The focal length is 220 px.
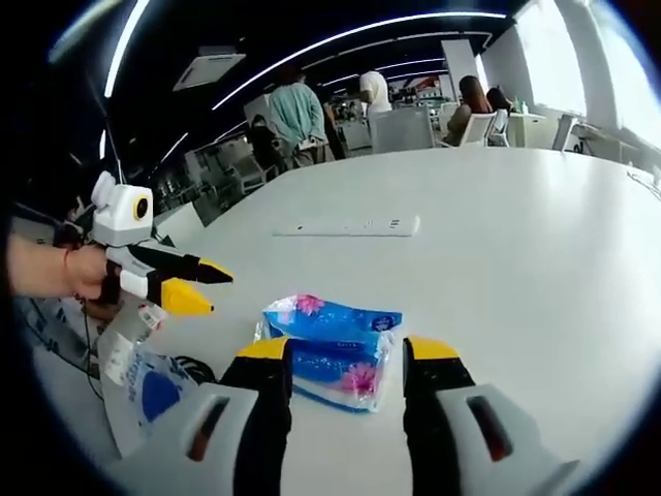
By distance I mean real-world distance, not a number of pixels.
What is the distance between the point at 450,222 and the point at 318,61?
17.634ft

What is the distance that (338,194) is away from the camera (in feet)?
1.843

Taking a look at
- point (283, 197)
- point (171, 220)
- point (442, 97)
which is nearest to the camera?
point (283, 197)

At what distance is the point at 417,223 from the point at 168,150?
598.1 centimetres

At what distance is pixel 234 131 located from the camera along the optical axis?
448.2 centimetres

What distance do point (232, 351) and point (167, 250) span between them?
14.8cm

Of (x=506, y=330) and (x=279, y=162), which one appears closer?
(x=506, y=330)

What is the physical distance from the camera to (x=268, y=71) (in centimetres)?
332.1

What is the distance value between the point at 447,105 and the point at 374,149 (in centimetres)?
277.0

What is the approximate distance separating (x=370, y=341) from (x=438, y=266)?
14.8 centimetres

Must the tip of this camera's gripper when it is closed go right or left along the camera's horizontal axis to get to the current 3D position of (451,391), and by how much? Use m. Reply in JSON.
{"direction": "right", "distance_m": 0.024}

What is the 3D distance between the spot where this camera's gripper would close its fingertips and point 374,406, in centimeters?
7.8

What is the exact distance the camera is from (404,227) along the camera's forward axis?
34.5 centimetres

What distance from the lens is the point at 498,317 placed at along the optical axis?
0.165m

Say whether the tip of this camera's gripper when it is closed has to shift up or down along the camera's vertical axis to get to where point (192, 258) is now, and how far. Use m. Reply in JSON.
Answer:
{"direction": "up", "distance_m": 0.035}

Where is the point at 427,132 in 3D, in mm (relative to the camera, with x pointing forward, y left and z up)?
(1258, -570, 734)

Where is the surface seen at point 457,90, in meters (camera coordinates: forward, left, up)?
(3.784, -2.778, 3.671)

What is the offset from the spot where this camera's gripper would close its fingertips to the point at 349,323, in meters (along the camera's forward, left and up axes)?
(0.089, 0.004, -0.031)

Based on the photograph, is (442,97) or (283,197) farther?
(442,97)

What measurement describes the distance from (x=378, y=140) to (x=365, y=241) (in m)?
1.340

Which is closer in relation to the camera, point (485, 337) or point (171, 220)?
point (485, 337)

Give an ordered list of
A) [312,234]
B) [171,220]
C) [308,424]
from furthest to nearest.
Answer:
[171,220]
[312,234]
[308,424]

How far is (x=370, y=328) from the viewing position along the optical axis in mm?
203

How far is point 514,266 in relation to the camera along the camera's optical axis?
206 mm

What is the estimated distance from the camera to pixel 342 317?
0.738 ft

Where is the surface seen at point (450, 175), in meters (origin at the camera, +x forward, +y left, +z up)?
(0.486, -0.275, 0.169)

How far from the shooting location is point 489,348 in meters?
0.145
